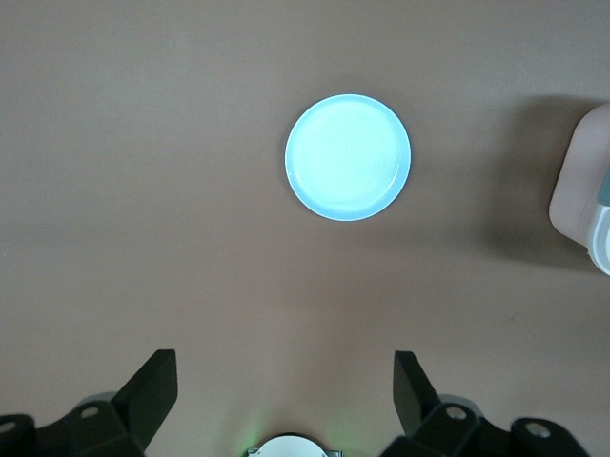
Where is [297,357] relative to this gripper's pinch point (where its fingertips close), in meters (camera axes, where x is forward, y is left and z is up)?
(0.500, 0.008, -0.163)

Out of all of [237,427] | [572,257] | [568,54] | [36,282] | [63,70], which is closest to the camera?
[568,54]

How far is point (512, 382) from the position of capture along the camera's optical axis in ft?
2.158

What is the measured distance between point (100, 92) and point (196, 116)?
0.150 meters

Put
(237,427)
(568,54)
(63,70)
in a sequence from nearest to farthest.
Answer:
(568,54) < (63,70) < (237,427)

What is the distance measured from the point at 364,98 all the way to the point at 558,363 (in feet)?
1.855

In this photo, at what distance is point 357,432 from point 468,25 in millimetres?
712

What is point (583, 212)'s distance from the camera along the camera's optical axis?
0.468 metres

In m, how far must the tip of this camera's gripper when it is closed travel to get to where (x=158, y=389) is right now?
0.054

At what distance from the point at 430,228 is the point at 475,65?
24.3 cm

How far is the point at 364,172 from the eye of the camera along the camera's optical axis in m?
0.563

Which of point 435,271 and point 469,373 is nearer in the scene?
point 435,271

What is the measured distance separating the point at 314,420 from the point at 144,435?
0.654 meters

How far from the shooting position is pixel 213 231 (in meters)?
0.605

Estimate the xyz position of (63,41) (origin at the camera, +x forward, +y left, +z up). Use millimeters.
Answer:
(535, 358, 280)

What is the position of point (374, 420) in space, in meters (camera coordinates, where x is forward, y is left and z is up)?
(0.695, -0.125, -0.356)

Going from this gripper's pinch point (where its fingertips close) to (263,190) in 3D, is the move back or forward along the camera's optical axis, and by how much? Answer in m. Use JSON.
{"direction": "forward", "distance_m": 0.418}

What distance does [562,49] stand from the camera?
50.7 cm

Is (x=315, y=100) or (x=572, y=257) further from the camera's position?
(x=572, y=257)

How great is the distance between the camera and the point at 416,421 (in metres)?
0.119

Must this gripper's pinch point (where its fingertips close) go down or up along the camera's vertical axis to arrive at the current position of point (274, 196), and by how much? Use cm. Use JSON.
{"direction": "up", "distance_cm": 11.9}

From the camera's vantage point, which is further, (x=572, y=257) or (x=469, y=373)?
(x=469, y=373)

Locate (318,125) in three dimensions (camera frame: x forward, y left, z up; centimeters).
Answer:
(54.5, -1.6, 15.8)

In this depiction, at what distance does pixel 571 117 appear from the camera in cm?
53.1

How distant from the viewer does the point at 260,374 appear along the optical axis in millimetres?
678

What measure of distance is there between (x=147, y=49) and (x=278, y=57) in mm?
193

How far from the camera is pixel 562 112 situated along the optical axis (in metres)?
0.529
